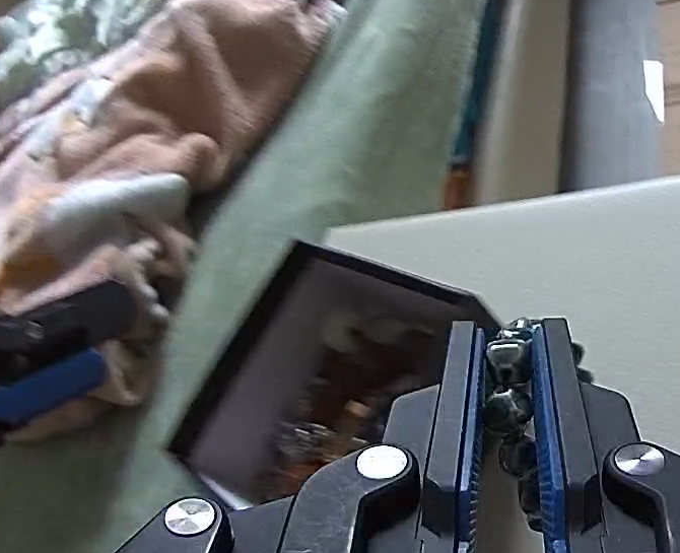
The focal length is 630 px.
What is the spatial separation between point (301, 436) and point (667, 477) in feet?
0.692

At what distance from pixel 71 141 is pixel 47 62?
2.302ft

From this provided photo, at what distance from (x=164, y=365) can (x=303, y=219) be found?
0.133 metres

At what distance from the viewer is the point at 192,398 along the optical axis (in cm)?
26.4

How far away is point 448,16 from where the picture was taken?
1.763 ft

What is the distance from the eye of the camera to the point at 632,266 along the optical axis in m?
0.236

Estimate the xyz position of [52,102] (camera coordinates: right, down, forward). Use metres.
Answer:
(-0.467, -0.245, 0.888)

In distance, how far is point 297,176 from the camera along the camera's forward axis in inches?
16.66

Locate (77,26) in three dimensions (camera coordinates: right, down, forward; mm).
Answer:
(-525, -438, 1053)

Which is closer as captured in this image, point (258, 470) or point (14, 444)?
point (258, 470)

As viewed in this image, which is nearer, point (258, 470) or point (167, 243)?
point (258, 470)

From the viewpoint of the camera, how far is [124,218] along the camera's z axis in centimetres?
42.9

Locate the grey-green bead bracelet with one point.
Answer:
(510, 383)

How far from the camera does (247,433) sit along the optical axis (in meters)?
0.284

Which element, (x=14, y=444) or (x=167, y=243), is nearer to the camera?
(x=167, y=243)

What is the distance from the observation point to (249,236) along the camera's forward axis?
41.8cm

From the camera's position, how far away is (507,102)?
24.63 inches

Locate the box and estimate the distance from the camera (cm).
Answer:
(330, 356), 28.7 cm

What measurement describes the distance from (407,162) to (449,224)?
0.157 m
